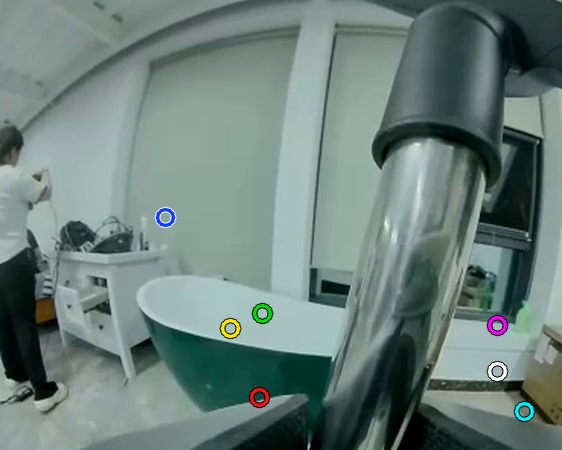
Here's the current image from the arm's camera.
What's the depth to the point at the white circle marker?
85.0 cm

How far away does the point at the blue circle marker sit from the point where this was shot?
194.4 cm

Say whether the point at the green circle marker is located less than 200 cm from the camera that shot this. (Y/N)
Y

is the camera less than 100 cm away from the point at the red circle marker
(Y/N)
Y

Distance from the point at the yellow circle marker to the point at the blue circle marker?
117.3 cm

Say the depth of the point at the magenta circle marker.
101.5 cm

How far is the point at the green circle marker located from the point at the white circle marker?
160.2 cm

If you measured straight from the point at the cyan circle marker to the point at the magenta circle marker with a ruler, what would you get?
62.9 cm

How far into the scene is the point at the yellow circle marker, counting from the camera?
121.1 cm

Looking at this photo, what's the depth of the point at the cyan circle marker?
56.5 cm

